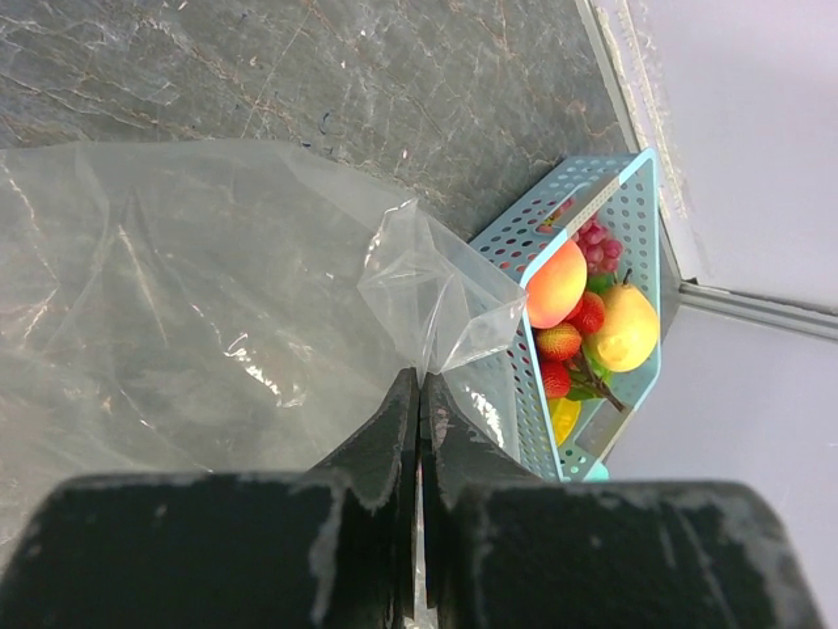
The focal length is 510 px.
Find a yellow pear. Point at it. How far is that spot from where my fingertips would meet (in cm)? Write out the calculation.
Where the fingertips would meet: at (418, 379), depth ≈ 14.9 cm
Yellow pear: at (623, 341), depth ≈ 49.4 cm
Forward = object depth - fingertip depth = 49.4 - 14.9 = 34.5 cm
Right of the fingertips ≈ 19.3 cm
Down from the fingertips ≈ 0.8 cm
Total distance = √(forward² + right² + down²) = √(34.5² + 19.3² + 0.8²) = 39.5 cm
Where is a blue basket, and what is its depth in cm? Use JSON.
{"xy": [623, 210], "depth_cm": 49.5}
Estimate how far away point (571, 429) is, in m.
0.54
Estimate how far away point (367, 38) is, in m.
0.31
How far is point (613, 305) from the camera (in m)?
0.49
